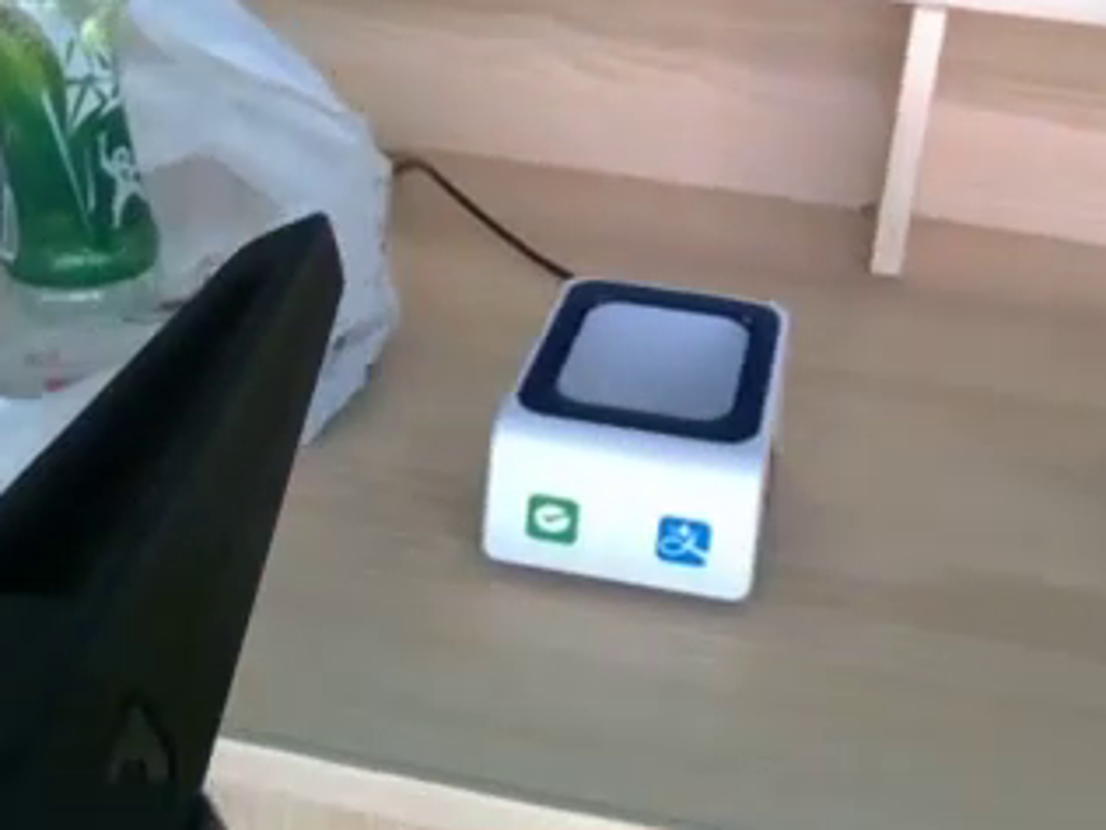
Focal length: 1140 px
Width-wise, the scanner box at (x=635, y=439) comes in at 8.5 centimeters.
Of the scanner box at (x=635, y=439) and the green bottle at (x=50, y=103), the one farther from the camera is the green bottle.
